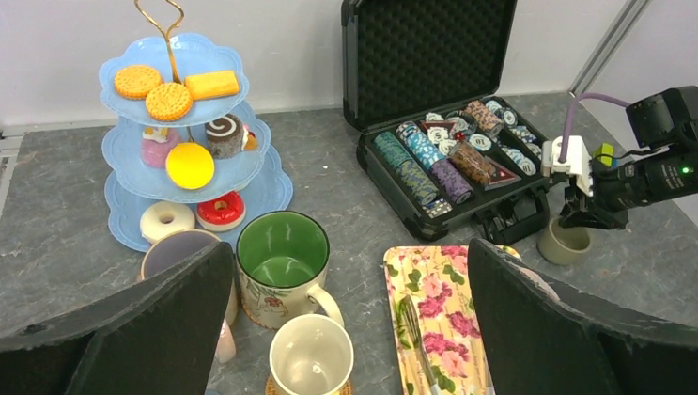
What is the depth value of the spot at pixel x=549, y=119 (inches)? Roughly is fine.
Roughly 34 in.
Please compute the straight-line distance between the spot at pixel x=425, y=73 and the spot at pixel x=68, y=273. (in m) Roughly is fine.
Roughly 0.61 m.
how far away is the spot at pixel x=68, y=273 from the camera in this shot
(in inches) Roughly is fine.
Roughly 20 in.
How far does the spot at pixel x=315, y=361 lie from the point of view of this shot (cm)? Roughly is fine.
Roughly 47 cm.
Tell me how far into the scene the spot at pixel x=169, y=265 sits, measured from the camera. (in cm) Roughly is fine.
Roughly 42 cm.
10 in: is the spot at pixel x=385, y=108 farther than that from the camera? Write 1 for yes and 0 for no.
1
